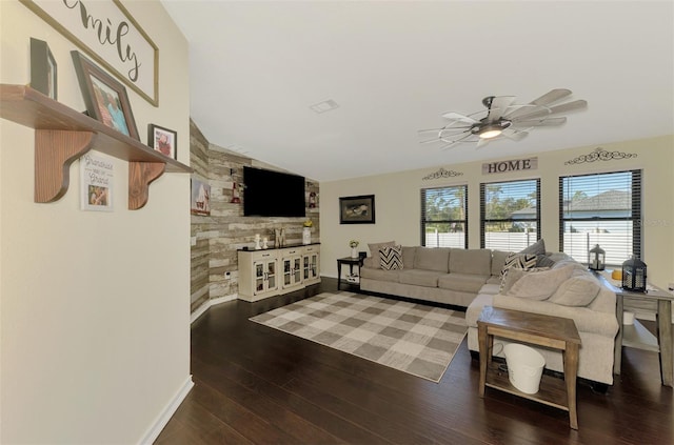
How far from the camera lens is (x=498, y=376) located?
2109 millimetres

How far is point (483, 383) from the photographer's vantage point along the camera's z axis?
198cm

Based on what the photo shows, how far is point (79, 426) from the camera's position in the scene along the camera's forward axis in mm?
1122

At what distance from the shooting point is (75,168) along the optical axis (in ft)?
3.67

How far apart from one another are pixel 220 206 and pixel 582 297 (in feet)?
15.1

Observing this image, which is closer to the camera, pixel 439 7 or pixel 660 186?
pixel 439 7

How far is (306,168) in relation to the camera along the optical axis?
5.59 meters

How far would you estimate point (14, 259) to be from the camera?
88 cm

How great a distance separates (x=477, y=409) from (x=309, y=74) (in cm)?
307

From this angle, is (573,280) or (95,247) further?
(573,280)

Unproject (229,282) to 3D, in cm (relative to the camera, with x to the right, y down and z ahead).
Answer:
(-185, 103, 445)

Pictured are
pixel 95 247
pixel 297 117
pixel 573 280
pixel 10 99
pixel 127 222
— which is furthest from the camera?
pixel 297 117

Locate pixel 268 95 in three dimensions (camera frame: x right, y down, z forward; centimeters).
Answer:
(-76, -140, 285)

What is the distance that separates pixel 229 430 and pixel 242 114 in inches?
126

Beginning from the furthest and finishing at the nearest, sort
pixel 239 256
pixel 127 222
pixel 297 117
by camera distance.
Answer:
pixel 239 256 > pixel 297 117 > pixel 127 222

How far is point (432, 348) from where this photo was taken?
272cm

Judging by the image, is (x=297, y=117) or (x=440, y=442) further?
(x=297, y=117)

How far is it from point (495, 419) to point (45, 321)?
2.51 m

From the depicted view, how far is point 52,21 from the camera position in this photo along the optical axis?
100 centimetres

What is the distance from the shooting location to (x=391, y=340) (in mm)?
2918

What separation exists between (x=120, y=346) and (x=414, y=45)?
9.11ft

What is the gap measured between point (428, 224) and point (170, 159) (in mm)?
4755

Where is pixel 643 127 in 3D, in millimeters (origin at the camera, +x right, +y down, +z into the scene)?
(3824, -1181, 3234)
